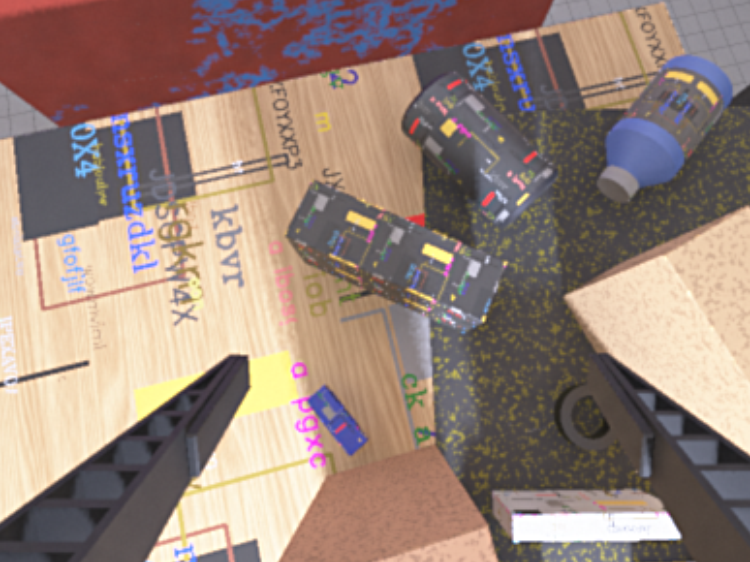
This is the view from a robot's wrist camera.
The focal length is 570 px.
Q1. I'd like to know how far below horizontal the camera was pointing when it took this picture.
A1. 81 deg

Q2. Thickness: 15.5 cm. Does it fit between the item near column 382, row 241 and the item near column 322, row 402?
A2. No

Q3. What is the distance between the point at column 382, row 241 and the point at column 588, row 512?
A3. 22.1 cm

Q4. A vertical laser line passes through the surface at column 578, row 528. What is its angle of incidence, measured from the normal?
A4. 1 deg

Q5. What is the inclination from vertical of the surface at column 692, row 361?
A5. 0 deg

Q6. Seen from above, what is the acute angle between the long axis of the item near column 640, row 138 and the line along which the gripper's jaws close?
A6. 50 deg

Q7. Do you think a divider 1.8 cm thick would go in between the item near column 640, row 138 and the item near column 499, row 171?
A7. Yes

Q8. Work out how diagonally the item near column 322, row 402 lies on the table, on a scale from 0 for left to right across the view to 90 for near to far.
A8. 50 deg

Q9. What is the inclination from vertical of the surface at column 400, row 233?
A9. 90 deg

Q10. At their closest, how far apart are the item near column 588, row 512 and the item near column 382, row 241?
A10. 12.1 cm

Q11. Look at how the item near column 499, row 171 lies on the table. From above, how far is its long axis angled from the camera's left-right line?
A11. 47 deg

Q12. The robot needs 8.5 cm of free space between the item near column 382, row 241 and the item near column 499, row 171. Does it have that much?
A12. No

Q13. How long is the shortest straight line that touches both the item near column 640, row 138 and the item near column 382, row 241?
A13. 12.5 cm

